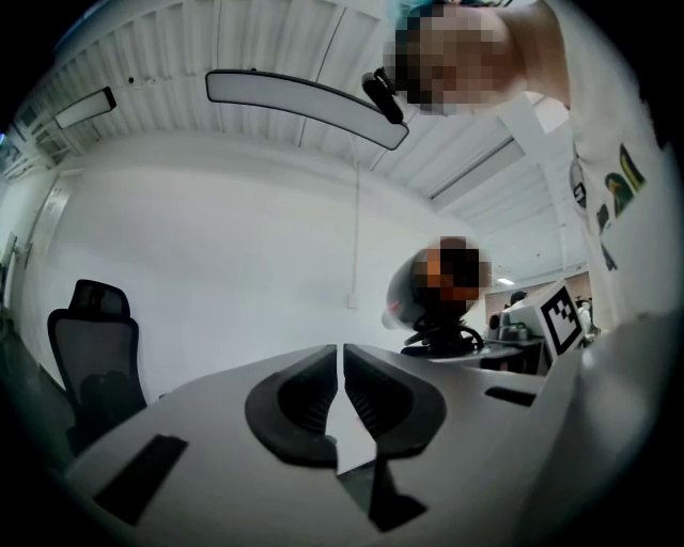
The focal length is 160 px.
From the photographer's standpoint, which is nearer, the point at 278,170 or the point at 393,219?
the point at 278,170

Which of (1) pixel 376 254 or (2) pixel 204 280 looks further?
(1) pixel 376 254

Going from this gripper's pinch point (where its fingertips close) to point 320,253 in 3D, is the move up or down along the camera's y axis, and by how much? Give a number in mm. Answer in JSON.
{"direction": "up", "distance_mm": 171}

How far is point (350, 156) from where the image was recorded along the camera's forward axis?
125.2 centimetres

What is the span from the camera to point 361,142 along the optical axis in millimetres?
1104

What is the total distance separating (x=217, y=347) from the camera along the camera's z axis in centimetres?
67.6

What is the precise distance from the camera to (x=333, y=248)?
1.053 metres

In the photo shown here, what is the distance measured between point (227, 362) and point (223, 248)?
0.634 metres

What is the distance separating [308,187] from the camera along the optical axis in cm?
109.6

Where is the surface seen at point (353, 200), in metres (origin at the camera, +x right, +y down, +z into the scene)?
(0.086, -0.571, 1.212)

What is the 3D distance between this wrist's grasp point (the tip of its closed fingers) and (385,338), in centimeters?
104.1

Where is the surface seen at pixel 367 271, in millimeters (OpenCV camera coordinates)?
(171, -2, 1101)

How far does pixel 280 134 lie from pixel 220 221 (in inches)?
34.85

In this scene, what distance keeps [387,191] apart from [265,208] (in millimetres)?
1076

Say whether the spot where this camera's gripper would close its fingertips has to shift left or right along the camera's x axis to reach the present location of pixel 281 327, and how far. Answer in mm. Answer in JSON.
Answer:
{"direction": "left", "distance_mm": 340}

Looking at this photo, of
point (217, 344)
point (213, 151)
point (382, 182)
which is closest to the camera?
point (217, 344)

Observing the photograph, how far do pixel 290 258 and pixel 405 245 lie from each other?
93.4 centimetres

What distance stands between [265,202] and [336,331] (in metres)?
0.942

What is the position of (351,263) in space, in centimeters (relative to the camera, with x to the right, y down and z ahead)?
(5.9, -5.9, 107.1)

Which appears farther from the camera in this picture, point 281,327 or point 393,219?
point 393,219

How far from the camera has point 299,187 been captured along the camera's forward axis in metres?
1.071

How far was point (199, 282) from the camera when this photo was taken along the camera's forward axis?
28.11 inches

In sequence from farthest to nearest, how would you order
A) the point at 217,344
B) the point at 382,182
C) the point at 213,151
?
1. the point at 382,182
2. the point at 213,151
3. the point at 217,344

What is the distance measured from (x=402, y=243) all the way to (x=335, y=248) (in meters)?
0.607

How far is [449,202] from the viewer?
1442mm

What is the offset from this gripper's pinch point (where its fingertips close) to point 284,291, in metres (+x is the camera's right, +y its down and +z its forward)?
(-0.334, 0.055, 0.771)

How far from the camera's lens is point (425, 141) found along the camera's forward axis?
1.003 m
